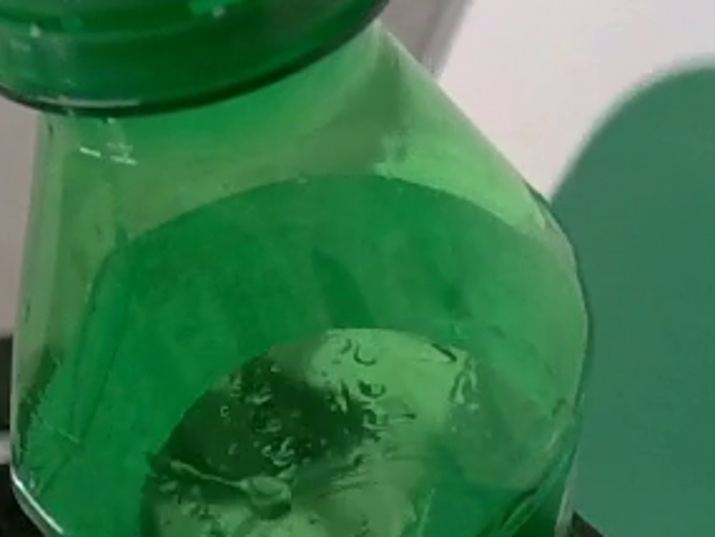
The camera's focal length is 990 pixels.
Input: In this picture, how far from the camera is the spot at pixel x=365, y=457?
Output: 9.4 centimeters
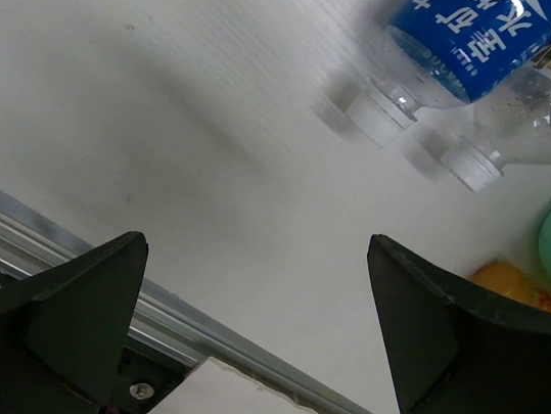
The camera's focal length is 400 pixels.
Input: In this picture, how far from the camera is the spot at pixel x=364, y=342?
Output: 34.2 centimeters
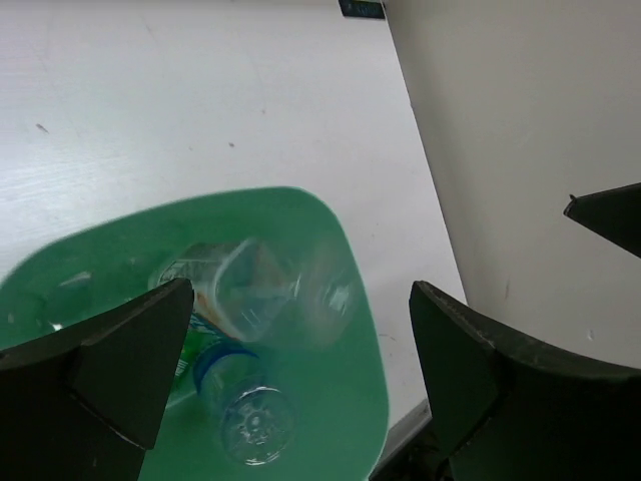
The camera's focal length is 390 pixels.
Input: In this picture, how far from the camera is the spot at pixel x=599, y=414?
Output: 5.0 centimeters
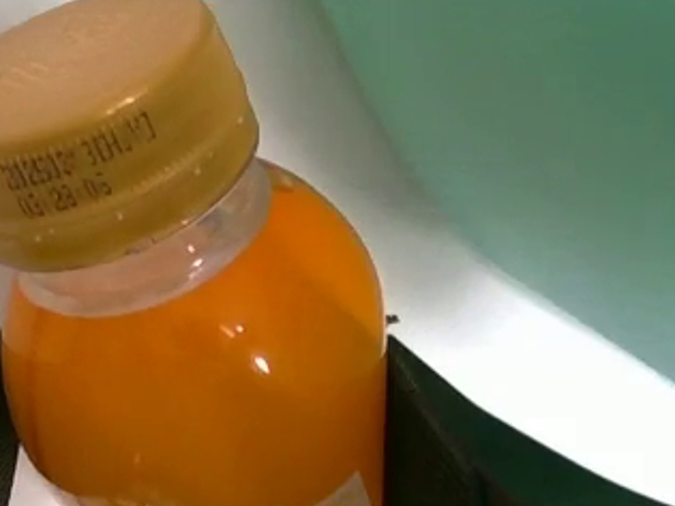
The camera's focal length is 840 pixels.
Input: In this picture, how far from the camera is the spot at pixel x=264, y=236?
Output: 11.2 centimeters
